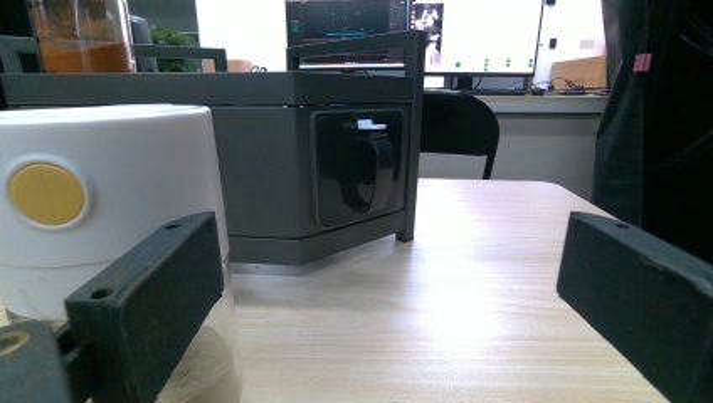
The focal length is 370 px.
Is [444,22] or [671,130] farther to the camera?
[444,22]

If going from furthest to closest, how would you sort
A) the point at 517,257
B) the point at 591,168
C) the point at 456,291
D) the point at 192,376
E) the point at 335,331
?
the point at 591,168 → the point at 517,257 → the point at 456,291 → the point at 335,331 → the point at 192,376

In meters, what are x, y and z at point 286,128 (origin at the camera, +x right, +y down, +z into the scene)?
(-0.048, -0.053, 0.258)

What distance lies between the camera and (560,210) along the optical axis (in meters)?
0.488

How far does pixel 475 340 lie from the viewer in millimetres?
226

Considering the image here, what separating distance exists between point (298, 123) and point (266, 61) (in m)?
4.007

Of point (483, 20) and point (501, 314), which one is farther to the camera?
point (483, 20)

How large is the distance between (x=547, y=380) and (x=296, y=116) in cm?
22.1

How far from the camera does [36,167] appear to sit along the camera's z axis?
0.101 metres

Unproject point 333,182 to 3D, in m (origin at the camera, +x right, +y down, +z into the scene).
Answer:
(-0.017, -0.016, 0.292)

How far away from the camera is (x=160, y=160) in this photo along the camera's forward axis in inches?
4.57

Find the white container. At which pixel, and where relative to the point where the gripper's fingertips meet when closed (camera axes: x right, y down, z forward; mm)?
(101, 202), offset (-85, -8, -4)

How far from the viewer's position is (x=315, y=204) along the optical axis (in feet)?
0.931

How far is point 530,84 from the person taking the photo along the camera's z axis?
1732 millimetres

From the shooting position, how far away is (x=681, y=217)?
1.208m

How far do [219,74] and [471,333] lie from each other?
0.789 feet

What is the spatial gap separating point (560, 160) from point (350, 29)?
1.180 metres

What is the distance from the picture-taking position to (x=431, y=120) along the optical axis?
3.348ft
